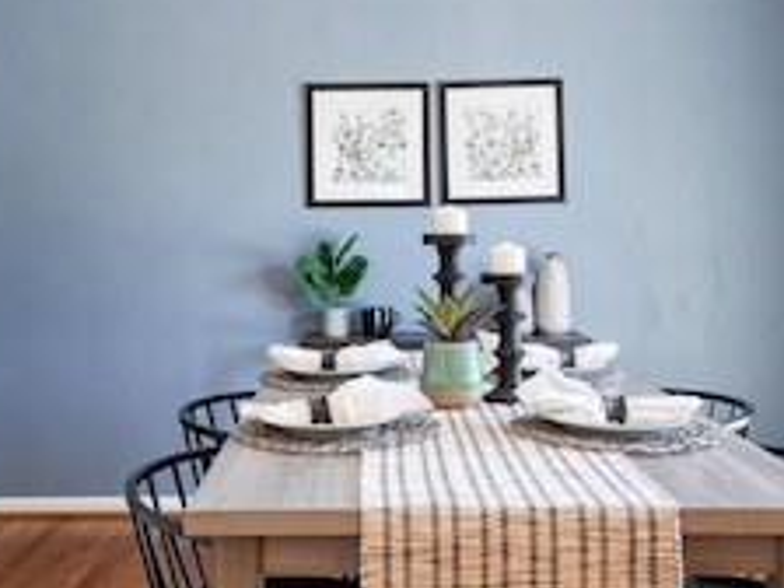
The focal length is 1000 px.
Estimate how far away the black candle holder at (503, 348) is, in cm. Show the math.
Edges: (502, 273), (502, 404)
Actual span ~ 27.9 cm
Span in the image = 404 - 273 = 131 px
Distance from the camera = focal length * actual span / span in the image = 1000 * 27.9 / 131 = 213.0 cm
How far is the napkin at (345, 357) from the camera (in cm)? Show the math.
Edges: (268, 360), (409, 358)
Actual span ~ 35.8 cm
Span in the image = sqrt((409 - 268)**2 + (360 - 358)**2) = 141 px
Distance from the camera = focal length * actual span / span in the image = 1000 * 35.8 / 141 = 253.9 cm
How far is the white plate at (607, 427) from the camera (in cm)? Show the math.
Edges: (535, 423), (701, 425)
Actual span ~ 29.4 cm
Span in the image = sqrt((701 - 535)**2 + (425 - 423)**2) = 166 px
Distance from the camera = focal length * actual span / span in the image = 1000 * 29.4 / 166 = 177.1 cm
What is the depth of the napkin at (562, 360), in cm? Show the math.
Edges: (523, 357), (617, 356)
Actual span ~ 25.2 cm
Span in the image = sqrt((617 - 523)**2 + (357 - 356)**2) = 94 px
Distance from the camera = focal length * actual span / span in the image = 1000 * 25.2 / 94 = 268.1 cm
